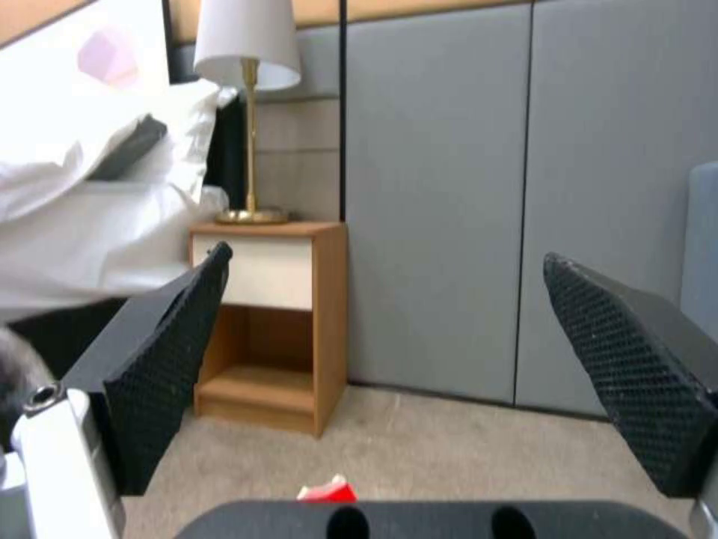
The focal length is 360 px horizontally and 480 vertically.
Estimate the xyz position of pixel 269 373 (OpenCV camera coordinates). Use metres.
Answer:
(-0.293, 0.251, 1.177)

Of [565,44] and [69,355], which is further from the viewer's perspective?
[565,44]

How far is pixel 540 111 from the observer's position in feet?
3.354

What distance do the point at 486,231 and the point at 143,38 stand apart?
48.95 inches

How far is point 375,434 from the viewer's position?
3.287ft

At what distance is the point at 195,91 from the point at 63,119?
0.474 metres

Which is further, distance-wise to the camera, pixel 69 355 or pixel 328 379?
pixel 328 379

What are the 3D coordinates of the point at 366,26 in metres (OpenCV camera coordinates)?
(0.018, -0.563, 1.121)

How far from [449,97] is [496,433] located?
740mm

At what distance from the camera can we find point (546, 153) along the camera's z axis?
1029 millimetres

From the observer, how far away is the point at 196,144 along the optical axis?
1.111 metres

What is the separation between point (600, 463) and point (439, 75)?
0.890m

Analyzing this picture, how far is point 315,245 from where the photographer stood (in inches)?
36.13

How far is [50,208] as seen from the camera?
68.8 centimetres

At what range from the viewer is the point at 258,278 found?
3.129 ft

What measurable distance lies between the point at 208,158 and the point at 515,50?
0.975 metres

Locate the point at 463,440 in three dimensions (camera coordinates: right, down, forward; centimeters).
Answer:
(27.9, 34.7, 98.3)

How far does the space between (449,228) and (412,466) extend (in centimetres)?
53.3

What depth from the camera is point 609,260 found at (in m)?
1.010

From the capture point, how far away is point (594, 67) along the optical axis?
0.977 metres
